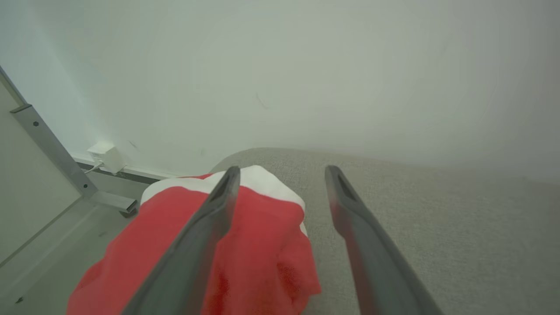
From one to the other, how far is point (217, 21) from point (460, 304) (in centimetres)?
49.7

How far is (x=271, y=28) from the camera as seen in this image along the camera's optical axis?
0.367 meters

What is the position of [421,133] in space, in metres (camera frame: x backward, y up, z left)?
(-0.384, 0.035, -0.261)

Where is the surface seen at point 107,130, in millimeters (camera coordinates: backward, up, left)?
(-670, 71, 545)

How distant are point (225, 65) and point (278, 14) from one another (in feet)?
0.467

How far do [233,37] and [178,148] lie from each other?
0.360 m

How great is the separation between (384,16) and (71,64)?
76.5cm

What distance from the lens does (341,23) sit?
0.333 m

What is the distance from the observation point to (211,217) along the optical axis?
2.97 inches

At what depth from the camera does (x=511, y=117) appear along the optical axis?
0.326m

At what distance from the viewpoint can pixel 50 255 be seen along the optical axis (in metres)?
0.592

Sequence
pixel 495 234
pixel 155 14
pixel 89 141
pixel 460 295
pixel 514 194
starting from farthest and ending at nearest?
pixel 89 141 > pixel 155 14 > pixel 514 194 > pixel 495 234 > pixel 460 295

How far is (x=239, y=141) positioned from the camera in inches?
20.64

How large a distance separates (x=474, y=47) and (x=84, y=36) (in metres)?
0.791

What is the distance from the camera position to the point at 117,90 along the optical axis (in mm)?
558

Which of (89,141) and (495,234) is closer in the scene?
(495,234)

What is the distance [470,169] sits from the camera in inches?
15.38

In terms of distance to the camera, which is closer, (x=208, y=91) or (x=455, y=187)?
(x=455, y=187)

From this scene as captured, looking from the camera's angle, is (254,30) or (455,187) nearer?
(455,187)

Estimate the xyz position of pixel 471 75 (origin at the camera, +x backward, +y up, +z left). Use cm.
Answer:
(-31.5, 11.8, -29.7)

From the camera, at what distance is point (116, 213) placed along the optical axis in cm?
71.0

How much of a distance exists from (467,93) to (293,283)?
0.395m

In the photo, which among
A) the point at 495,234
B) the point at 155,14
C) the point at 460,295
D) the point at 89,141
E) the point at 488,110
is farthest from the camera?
the point at 89,141
